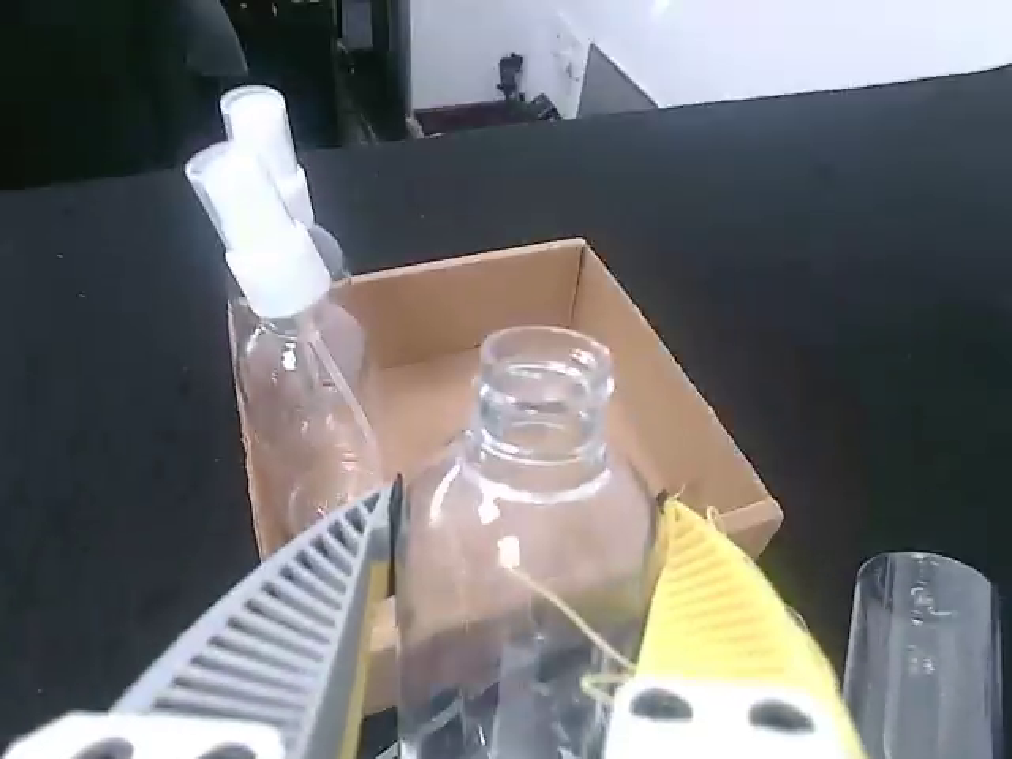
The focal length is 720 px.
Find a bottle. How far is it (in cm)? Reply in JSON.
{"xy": [528, 521], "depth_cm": 10.3}
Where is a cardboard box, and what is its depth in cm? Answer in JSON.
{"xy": [427, 315], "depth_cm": 38.6}
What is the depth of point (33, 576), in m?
0.299
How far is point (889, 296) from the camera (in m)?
0.455
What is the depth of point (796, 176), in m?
0.558
